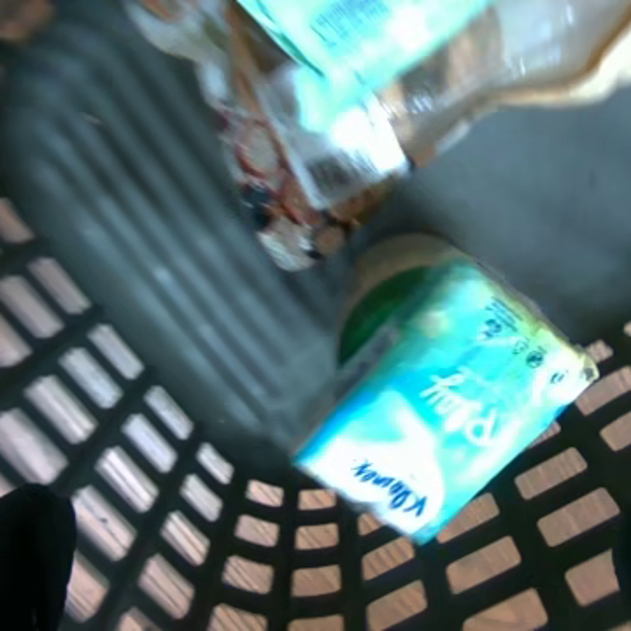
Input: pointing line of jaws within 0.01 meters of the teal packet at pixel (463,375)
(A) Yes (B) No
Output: B
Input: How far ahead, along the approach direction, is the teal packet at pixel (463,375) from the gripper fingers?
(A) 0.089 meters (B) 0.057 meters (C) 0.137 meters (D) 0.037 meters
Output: B
